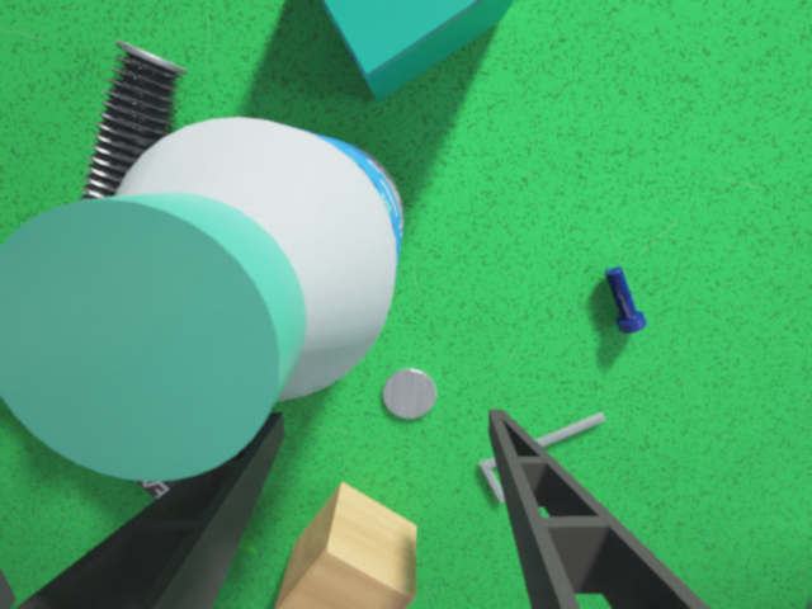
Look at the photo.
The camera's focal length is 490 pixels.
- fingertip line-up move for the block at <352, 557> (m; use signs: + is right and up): [-0.012, -0.053]
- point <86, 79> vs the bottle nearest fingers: bottle
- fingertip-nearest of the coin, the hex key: coin
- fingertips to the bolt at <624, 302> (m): 0.090
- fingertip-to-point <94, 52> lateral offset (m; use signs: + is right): -0.092
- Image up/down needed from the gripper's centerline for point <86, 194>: up
